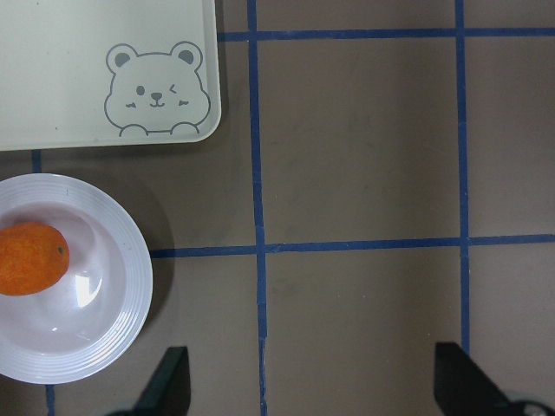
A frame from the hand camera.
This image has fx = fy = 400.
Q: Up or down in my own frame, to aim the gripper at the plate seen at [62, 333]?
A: down
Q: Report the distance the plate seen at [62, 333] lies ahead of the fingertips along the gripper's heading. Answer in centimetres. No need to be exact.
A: 27 cm
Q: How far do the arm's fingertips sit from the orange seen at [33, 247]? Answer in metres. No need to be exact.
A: 0.34 m
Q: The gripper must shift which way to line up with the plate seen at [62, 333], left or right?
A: left
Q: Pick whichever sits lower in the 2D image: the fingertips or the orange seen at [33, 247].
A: the fingertips
